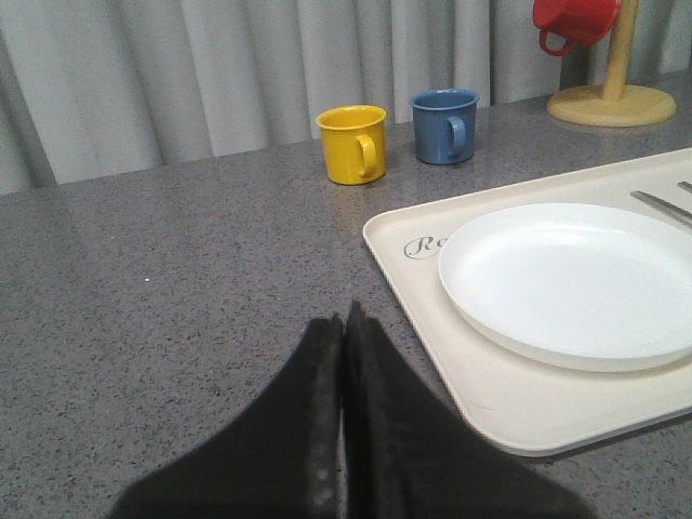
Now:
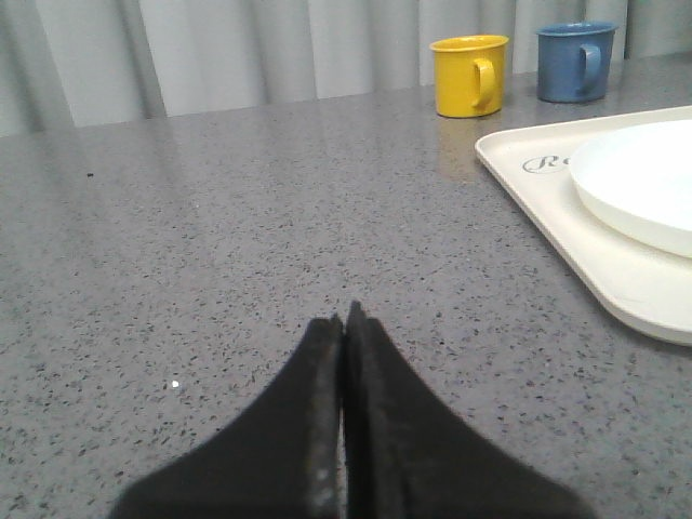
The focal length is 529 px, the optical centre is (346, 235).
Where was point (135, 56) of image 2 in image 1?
[15, 124]
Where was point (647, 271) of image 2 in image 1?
[499, 374]
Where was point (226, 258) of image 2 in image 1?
[138, 384]
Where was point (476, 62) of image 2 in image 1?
[359, 139]
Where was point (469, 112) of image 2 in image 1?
[357, 180]
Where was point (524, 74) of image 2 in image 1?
[405, 125]
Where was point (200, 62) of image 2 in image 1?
[87, 128]
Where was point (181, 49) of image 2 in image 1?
[65, 116]
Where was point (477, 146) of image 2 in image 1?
[363, 232]
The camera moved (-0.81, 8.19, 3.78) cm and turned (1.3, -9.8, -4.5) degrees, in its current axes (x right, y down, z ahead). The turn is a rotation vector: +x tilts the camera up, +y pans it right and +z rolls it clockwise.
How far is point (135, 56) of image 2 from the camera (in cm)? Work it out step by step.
Same point in image 1: (15, 124)
Lens distortion: small
Without the rotation = (15, 124) rotated by (-1.3, 9.8, 4.5) degrees = (139, 125)
Shift in y = 125 - 56 = 69 px
Pixels from centre = 125 - 235 = -110 px
Depth = (focal length × move down - pixels from centre × move ahead) / shift = (529 × 8.19 - (-110) × 3.78) / 69 = (4332.51 - (-415.8)) / 69 = 4748.31 / 69 = 68.8 cm
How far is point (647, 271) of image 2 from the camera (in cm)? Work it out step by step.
Same point in image 1: (499, 374)
Lens distortion: small
Without the rotation = (499, 374) rotated by (-1.3, 9.8, 4.5) degrees = (591, 413)
Shift in y = 413 - 271 = 142 px
Pixels from centre = 413 - 235 = 178 px
Depth = (focal length × move down - pixels from centre × move ahead) / shift = (529 × 8.19 - 178 × 3.78) / 142 = (4332.51 - 672.84) / 142 = 3659.67 / 142 = 25.8 cm
